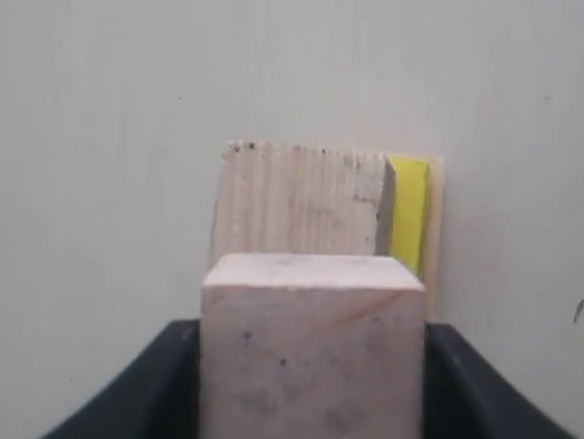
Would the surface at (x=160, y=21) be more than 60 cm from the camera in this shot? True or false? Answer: False
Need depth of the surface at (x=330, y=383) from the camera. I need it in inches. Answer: 3.7 in
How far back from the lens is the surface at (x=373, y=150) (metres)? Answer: 0.373 m
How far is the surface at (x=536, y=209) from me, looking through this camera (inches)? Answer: 13.8 in
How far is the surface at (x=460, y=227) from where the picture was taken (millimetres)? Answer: 358 mm
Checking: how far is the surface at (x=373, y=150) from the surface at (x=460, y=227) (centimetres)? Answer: 6.7 cm
